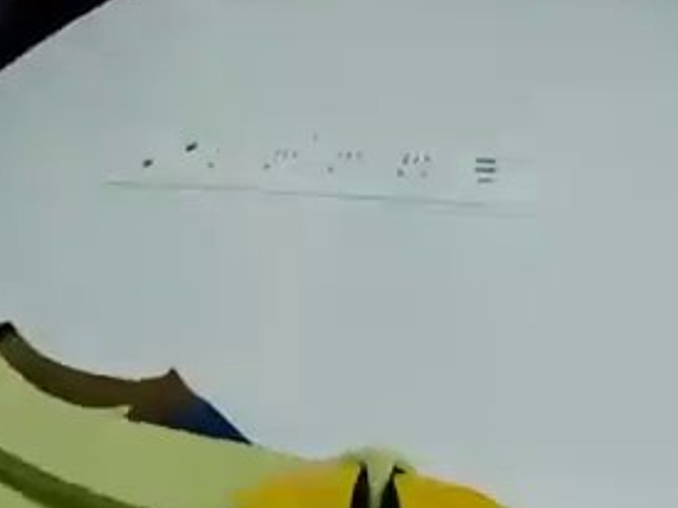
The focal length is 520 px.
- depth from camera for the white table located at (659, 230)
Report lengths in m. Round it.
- 0.24 metres
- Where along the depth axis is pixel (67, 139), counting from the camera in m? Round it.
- 0.41 metres
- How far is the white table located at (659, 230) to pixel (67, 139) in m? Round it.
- 0.45 metres
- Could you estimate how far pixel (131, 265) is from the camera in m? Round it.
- 0.27 metres
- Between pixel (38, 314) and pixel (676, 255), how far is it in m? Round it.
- 0.34 metres
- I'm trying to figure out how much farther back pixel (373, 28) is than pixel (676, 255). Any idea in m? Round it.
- 0.27 metres
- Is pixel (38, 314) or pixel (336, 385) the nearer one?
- pixel (336, 385)
